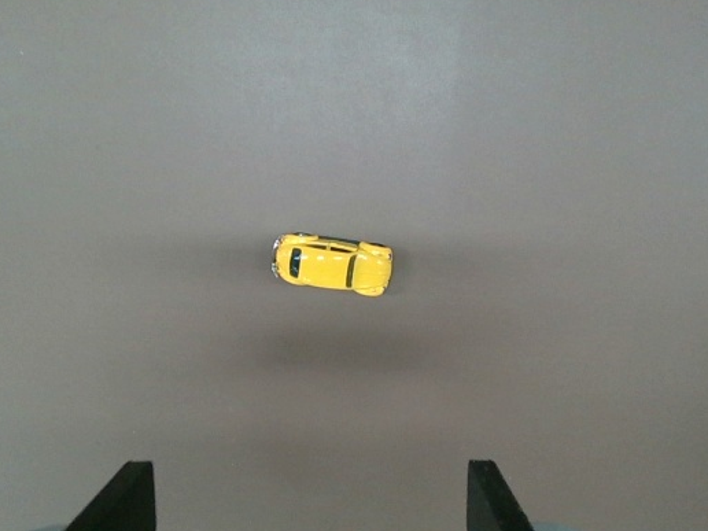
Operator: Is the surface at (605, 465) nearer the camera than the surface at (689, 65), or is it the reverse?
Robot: The surface at (689, 65)
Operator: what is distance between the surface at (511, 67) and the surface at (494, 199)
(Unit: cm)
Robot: Around 11.4 cm
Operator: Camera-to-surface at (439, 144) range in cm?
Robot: Around 47.5 cm
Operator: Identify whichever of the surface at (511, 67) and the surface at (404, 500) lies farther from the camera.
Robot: The surface at (404, 500)
